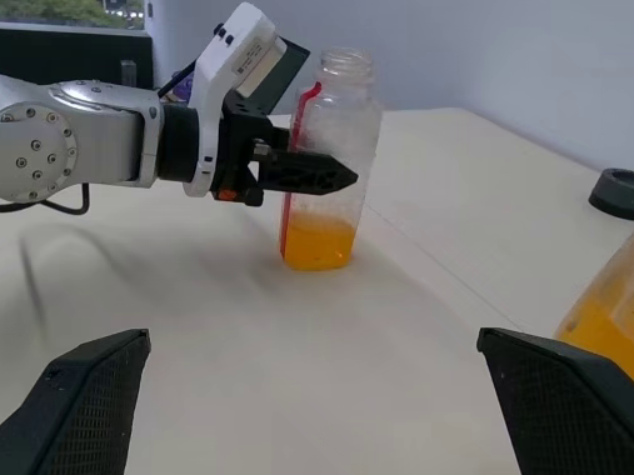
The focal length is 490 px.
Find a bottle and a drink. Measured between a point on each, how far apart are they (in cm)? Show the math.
Bottle: at (337, 119), depth ≈ 32.5 cm
Drink: at (630, 335), depth ≈ 12.2 cm
Offset across the image ≈ 13.6 cm
Depth offset = 32.5 − 12.2 = 20.3 cm
Straight-line distance = √(offset across the image² + depth offset²) = √(13.6² + 20.3²) = 24.4 cm
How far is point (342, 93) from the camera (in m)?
0.318
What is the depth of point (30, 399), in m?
0.069
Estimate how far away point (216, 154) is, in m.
0.322
